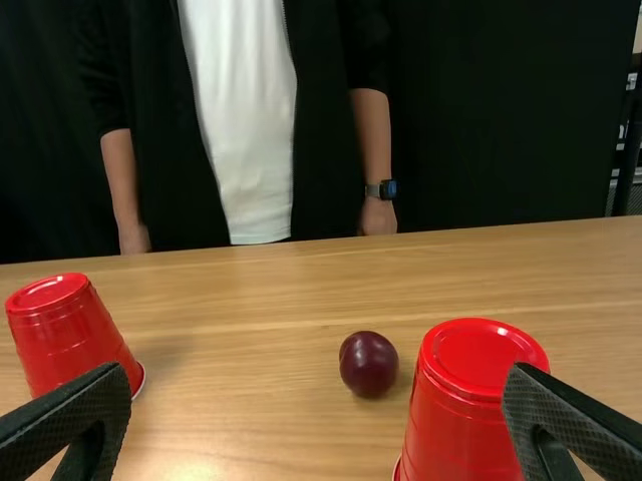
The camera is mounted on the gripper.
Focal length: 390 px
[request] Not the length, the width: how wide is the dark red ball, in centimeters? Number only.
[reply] 4.9
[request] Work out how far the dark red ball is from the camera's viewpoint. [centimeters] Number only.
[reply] 31.5
